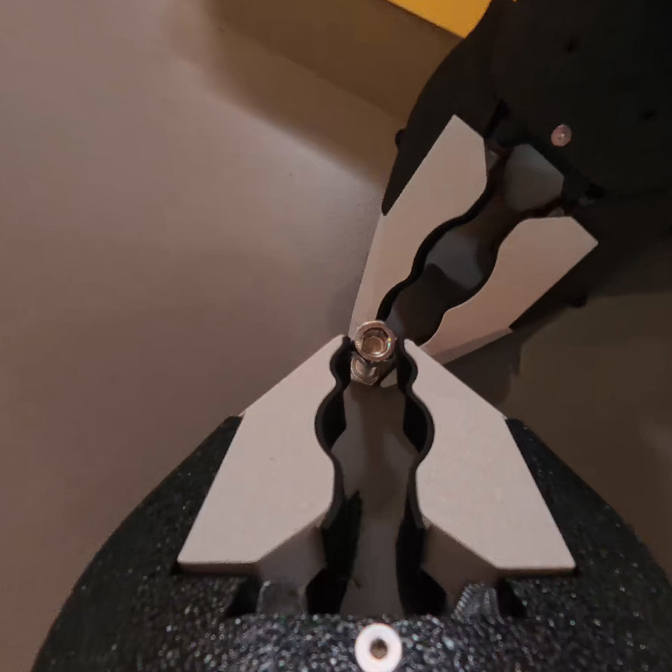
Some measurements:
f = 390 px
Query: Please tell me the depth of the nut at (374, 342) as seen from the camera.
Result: 6.0 in
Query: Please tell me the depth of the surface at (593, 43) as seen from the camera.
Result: 4.6 in
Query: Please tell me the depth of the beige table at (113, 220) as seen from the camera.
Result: 8.7 in
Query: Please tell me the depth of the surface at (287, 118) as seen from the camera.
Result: 9.6 in
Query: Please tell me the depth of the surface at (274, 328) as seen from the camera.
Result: 7.8 in
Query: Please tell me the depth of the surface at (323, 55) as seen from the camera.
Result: 10.3 in
